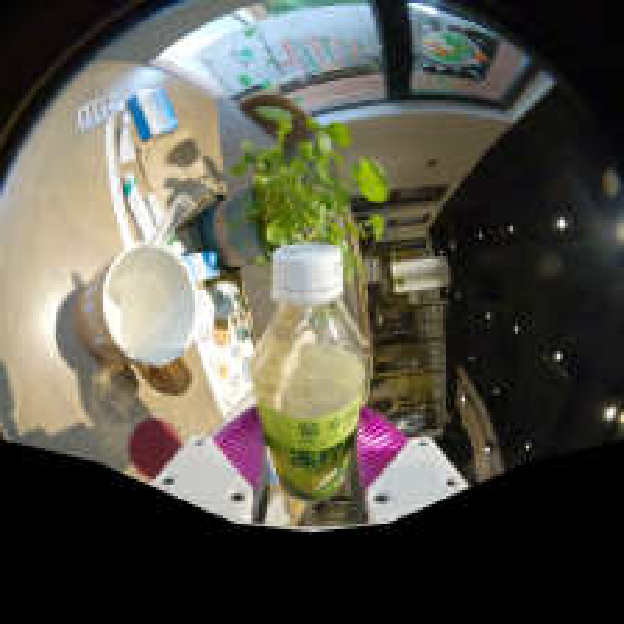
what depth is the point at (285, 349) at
9 centimetres
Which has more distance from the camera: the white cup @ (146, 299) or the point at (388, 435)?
the white cup @ (146, 299)
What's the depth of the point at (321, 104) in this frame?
118 centimetres
